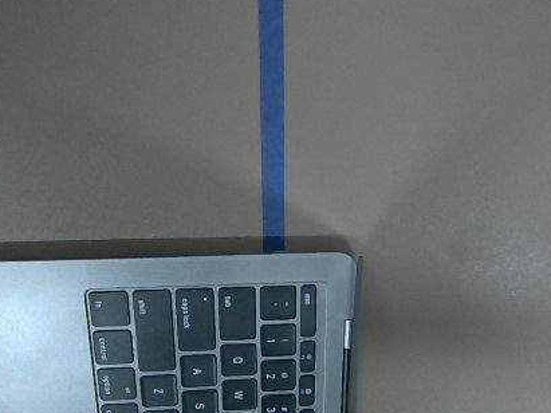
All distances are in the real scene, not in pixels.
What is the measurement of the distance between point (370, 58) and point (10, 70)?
14.4cm

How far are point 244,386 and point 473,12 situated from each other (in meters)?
0.197

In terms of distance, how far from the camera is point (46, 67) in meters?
0.256

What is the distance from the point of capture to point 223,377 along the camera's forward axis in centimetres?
29.6

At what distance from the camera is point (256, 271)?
0.928 ft

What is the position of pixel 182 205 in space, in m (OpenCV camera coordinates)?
(-0.040, 0.000, 0.275)

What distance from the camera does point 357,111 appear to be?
0.266 meters

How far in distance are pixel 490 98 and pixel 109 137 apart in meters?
0.162

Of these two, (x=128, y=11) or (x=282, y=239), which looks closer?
(x=128, y=11)

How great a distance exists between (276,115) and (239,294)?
82mm

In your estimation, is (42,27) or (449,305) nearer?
(42,27)

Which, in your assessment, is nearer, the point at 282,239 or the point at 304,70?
the point at 304,70

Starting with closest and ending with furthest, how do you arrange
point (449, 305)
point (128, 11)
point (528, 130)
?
point (128, 11) → point (528, 130) → point (449, 305)

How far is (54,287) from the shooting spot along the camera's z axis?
280mm

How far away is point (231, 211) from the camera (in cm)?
27.7

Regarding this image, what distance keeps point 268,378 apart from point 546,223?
151 mm

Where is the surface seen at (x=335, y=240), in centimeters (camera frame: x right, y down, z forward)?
(2.8, 1.6, 28.3)

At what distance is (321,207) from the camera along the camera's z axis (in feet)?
0.911

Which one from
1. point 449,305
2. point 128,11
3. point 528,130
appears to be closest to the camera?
point 128,11

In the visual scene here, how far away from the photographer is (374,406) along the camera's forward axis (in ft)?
1.019

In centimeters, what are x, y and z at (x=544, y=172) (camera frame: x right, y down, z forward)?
(12.2, -1.6, 27.7)

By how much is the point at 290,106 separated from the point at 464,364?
6.13 inches

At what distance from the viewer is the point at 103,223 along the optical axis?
0.905ft
